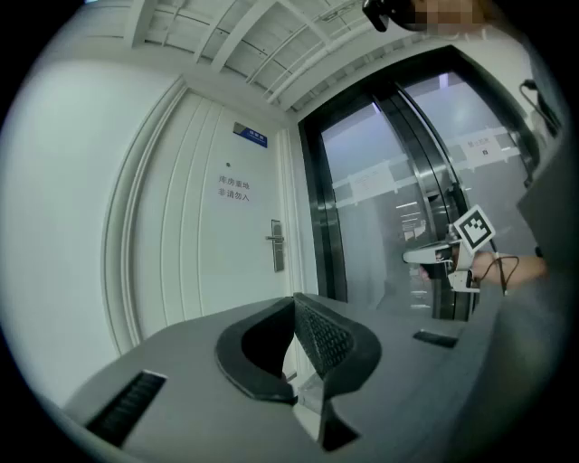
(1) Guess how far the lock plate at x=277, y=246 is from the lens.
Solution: around 34.4 inches
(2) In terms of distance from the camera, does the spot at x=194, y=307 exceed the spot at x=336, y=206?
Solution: no
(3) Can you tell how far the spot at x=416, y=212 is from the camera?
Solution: around 28.3 inches
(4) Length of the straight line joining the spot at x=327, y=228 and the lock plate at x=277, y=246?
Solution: around 20.2 inches
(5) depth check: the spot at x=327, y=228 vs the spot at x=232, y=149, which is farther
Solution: the spot at x=327, y=228
